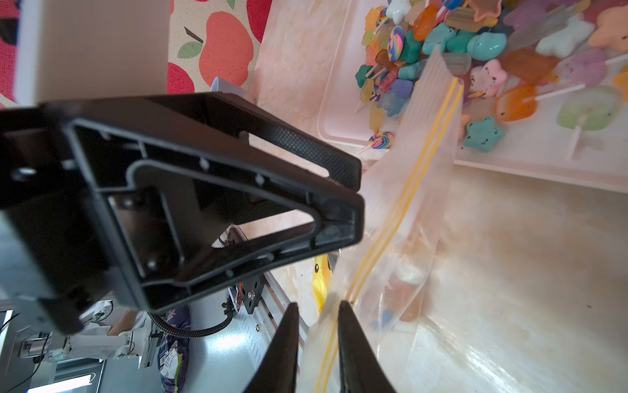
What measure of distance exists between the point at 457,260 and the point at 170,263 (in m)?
0.185

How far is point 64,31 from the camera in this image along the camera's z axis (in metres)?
0.066

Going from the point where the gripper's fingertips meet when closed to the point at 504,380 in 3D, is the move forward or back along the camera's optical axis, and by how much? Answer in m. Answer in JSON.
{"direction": "forward", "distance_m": 0.043}

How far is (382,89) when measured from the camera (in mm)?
230

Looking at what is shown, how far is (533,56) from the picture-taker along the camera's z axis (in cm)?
14.0

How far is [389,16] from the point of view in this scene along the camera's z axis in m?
0.212

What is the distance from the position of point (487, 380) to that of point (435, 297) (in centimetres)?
5.1

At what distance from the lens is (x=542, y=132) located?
0.140 meters

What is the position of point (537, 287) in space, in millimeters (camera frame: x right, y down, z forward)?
(135, 56, 133)

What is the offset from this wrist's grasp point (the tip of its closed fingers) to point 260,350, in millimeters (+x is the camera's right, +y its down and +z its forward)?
(-88, 191, 259)

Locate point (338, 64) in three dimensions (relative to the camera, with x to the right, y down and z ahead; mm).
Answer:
(34, -169, 319)

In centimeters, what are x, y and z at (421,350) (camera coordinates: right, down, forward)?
(8.5, 12.0, 17.7)

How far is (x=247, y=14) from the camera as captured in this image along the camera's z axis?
0.603 metres

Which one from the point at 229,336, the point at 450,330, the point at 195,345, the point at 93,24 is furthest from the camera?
the point at 195,345

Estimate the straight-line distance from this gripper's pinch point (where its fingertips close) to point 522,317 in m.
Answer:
0.136

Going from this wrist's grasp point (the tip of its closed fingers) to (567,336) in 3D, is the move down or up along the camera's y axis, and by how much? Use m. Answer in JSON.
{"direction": "down", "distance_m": 0.026}

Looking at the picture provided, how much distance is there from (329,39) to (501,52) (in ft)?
0.858

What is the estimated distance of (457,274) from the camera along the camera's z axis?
16.6 cm

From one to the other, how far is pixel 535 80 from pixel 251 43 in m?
0.669

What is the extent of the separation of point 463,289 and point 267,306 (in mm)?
295

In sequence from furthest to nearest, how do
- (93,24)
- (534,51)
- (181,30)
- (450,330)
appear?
(181,30)
(450,330)
(534,51)
(93,24)

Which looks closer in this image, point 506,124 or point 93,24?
point 93,24

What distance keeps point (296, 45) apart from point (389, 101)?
0.299 m

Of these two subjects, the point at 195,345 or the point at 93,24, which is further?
the point at 195,345

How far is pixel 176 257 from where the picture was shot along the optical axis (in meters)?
0.078

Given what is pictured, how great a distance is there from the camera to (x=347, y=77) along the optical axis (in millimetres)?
298

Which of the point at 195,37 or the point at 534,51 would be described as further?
the point at 195,37
